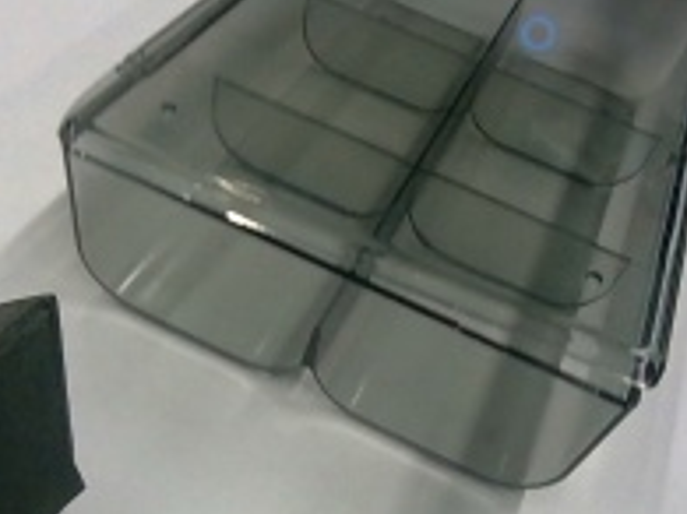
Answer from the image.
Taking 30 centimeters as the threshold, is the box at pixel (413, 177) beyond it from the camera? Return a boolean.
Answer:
false
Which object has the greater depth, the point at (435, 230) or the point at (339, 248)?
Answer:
the point at (435, 230)
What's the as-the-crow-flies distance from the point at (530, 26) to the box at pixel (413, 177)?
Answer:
Estimated: 12.2 centimeters.
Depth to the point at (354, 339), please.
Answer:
Approximately 15.6 centimeters.
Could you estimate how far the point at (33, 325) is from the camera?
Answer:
I'd say 8.3 centimeters.
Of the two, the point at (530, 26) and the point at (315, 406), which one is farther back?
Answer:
Farther: the point at (530, 26)
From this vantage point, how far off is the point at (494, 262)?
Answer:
Roughly 20.8 centimeters.
